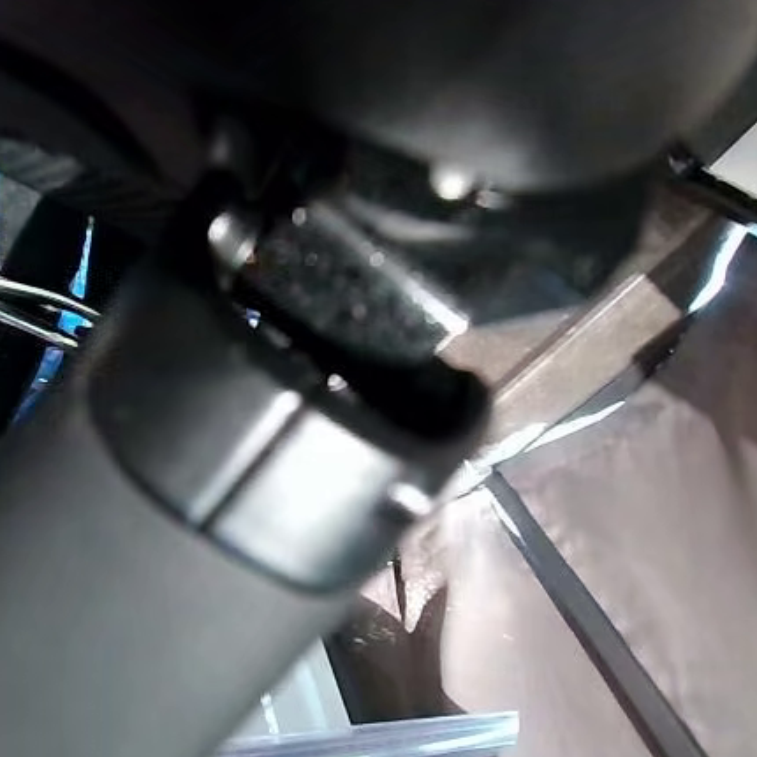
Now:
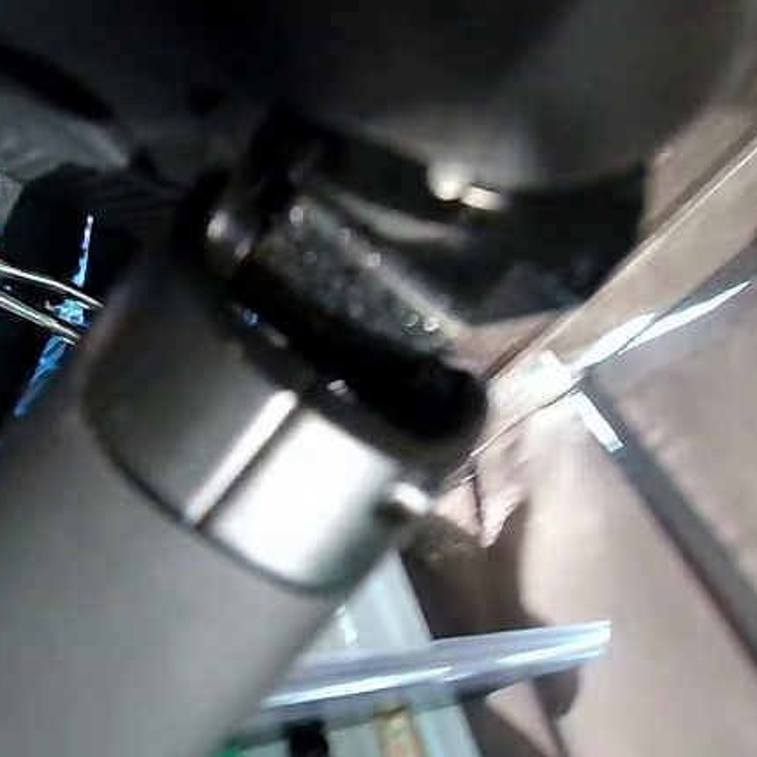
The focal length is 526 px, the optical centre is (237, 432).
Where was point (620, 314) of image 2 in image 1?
[519, 420]
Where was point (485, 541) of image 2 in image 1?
[406, 627]
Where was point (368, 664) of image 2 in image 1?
[291, 748]
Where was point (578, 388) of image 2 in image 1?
[484, 484]
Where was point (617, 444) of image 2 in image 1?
[520, 537]
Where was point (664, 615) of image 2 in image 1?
[570, 705]
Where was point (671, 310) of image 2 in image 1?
[563, 419]
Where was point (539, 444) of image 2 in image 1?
[454, 533]
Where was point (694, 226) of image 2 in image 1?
[580, 348]
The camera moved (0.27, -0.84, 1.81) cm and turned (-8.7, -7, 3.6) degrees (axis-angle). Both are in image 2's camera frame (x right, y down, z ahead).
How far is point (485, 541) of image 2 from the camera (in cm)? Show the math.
Match in image 1: (406, 627)
Lens distortion: small
Corrected for the turn = (406, 627) rotated by (8.7, 7, -3.6) degrees = (481, 535)
Parallax in y = 535 - 541 = -6 px, too small to triangulate
Estimated depth ~ 100.6 cm
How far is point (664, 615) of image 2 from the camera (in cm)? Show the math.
Match in image 1: (570, 705)
Lens distortion: small
Corrected for the turn = (570, 705) rotated by (8.7, 7, -3.6) degrees = (657, 606)
Parallax in y = 606 - 615 = -9 px, too small to triangulate
Estimated depth ~ 78.4 cm
